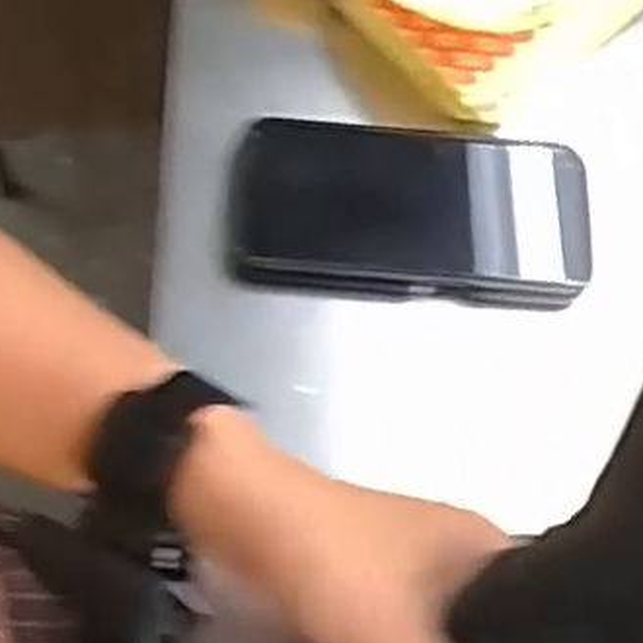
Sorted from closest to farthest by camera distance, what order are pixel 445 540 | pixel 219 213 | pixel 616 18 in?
pixel 445 540, pixel 219 213, pixel 616 18

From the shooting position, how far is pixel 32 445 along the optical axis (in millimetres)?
408

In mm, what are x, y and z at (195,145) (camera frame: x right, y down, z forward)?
(-59, -82, 537)

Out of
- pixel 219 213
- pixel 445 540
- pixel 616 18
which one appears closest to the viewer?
pixel 445 540

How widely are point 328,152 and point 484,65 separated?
0.087 m

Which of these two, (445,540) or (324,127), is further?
(324,127)

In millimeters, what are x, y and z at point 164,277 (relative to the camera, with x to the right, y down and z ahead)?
(-72, -20, 526)

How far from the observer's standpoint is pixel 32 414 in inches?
15.77

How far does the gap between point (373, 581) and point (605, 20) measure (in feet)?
1.105

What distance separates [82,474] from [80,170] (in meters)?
1.035

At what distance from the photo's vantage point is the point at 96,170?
4.539 feet

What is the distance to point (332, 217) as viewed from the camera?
52.8 cm

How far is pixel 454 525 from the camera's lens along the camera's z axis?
379mm

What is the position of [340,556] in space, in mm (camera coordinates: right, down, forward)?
(6, 75, 370)

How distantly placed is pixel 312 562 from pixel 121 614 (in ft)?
0.256

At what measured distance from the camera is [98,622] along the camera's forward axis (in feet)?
1.351

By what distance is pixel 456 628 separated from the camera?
35.8 centimetres

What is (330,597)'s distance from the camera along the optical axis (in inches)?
14.46

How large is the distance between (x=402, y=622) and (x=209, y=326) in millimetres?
210

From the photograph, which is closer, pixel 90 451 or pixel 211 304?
pixel 90 451

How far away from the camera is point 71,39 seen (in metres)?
1.126

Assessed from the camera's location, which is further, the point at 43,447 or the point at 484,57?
the point at 484,57

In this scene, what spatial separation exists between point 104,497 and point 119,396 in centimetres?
3.5
